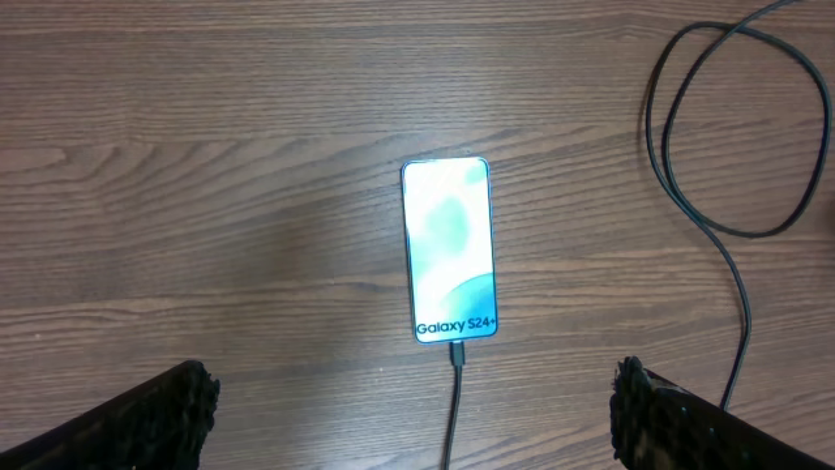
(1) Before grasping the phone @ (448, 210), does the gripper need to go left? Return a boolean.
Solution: false
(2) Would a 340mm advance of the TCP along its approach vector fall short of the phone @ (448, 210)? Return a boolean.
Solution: false
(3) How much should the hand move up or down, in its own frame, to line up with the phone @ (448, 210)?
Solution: 70mm down
